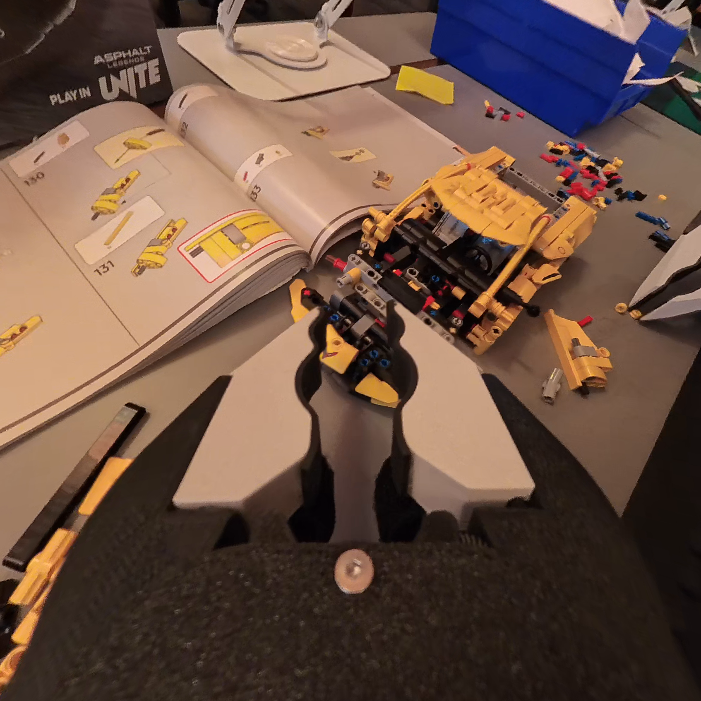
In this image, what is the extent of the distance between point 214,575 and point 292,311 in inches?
6.51

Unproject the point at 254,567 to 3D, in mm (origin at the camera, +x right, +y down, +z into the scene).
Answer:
(-14, 32, 52)

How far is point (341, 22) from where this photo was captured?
496 mm

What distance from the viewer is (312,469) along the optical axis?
73mm

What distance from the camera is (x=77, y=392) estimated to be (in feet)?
0.567

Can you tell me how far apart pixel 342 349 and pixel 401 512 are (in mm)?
87

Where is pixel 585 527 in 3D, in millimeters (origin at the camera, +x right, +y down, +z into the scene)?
(42, 31, 59)

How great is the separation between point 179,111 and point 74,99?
0.078 meters

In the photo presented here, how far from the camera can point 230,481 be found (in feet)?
0.223

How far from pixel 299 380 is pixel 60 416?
0.494ft

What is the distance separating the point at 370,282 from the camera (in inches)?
8.33

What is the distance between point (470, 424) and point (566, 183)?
0.415m

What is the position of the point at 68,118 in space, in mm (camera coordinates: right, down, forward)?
(-221, -183, 266)

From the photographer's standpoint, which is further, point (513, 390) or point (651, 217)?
point (651, 217)

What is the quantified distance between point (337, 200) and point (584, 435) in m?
0.228

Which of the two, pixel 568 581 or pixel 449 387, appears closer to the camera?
pixel 568 581

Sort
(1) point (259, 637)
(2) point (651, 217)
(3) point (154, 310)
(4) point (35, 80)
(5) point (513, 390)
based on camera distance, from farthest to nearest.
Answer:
(2) point (651, 217) → (4) point (35, 80) → (5) point (513, 390) → (3) point (154, 310) → (1) point (259, 637)

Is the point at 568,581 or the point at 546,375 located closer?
the point at 568,581

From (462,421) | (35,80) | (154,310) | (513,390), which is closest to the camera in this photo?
(462,421)

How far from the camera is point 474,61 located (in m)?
0.464

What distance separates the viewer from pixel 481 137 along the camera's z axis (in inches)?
15.30

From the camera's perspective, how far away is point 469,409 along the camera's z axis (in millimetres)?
83

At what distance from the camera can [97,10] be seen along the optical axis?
242mm
